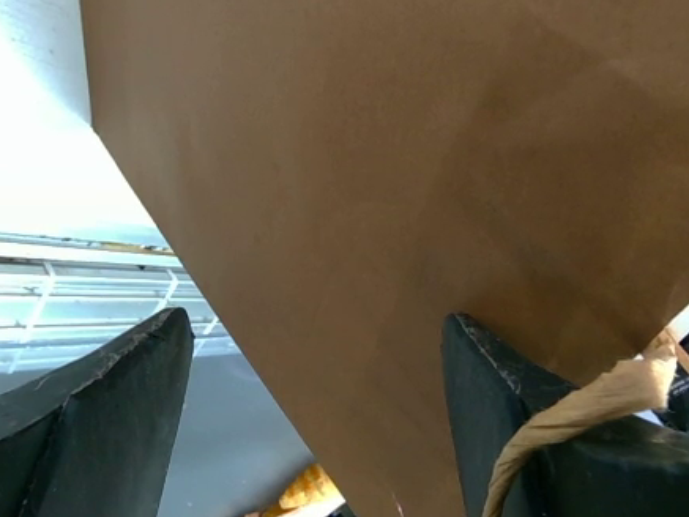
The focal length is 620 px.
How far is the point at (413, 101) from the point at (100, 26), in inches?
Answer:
7.8 in.
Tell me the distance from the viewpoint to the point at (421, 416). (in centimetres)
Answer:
16.8 cm.
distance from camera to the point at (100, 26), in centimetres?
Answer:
27.0 cm.
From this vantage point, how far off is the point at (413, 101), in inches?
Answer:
5.1 in.
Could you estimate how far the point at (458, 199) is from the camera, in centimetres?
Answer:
13.0 cm.
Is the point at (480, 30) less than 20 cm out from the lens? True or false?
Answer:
True.
